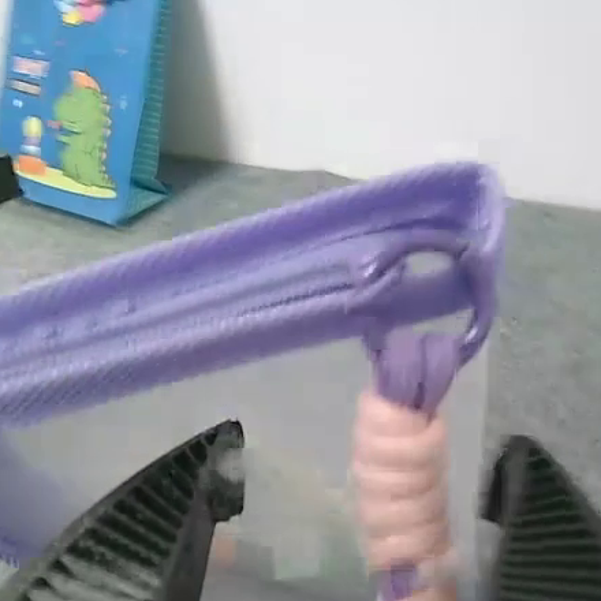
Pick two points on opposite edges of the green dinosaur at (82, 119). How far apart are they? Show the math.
Physical size ≈ 9.1 cm
Edges: (80, 83), (86, 184)
Apparent size = √((86 − 80)² + (184 − 83)²) = 101 px
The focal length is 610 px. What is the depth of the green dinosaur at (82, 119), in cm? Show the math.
Distance = focal length × physical size ÷ apparent size = 610 × 9.1 ÷ 101 = 55.0 cm
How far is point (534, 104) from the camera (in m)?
0.457
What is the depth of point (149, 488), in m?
0.101
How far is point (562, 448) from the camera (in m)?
0.314
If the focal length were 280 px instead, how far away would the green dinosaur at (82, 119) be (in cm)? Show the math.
Distance = focal length × physical size ÷ apparent size = 280 × 9.1 ÷ 101 = 25.2 cm
